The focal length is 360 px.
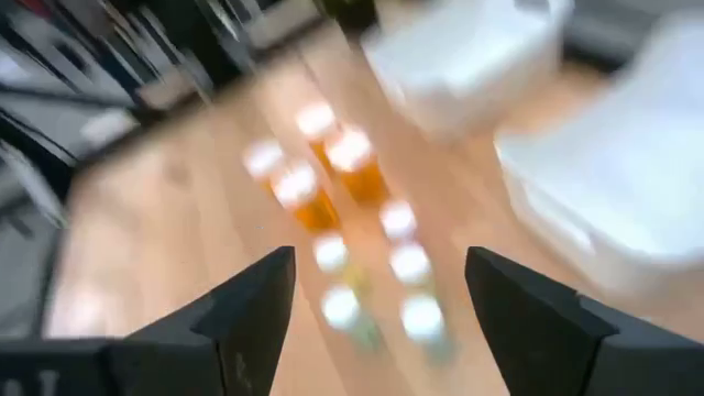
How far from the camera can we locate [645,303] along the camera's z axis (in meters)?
0.235

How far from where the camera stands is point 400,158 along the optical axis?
401 mm

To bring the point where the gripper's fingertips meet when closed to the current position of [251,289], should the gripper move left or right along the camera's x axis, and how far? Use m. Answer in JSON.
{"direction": "left", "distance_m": 0.031}

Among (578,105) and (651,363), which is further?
(578,105)

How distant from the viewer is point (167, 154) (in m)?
0.597

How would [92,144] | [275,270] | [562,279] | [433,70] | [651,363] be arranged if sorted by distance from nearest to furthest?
[651,363] → [275,270] → [562,279] → [433,70] → [92,144]

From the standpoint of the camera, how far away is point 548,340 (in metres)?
0.069

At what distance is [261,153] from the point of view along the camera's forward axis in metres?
0.389

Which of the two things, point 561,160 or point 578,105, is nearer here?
point 561,160

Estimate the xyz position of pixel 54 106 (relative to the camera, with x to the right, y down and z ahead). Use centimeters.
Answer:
(-53.3, -16.4, 62.9)

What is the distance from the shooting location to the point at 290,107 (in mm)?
549

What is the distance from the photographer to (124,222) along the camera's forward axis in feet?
1.693

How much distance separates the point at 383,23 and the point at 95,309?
1.933 ft

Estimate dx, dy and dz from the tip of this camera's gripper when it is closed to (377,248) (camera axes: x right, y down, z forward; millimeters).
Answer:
(13, 29, 231)

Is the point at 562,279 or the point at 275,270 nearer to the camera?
the point at 275,270

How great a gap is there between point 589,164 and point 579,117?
51 mm

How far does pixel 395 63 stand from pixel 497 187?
0.208 metres

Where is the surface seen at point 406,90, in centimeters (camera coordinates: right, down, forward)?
(5.6, -11.2, 37.3)

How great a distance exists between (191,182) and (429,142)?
1.129 feet

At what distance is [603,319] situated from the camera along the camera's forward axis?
2.42 inches

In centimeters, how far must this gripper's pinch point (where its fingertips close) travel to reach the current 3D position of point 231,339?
5.9

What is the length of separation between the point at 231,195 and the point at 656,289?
434 mm

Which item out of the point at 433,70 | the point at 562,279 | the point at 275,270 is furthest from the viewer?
the point at 433,70

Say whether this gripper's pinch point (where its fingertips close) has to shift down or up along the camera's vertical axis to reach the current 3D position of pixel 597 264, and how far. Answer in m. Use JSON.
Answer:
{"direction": "down", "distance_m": 0.026}

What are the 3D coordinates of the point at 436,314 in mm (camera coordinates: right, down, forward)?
(52, 72, 222)

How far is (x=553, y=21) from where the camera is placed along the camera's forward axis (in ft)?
1.152

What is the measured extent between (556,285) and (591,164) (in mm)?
287
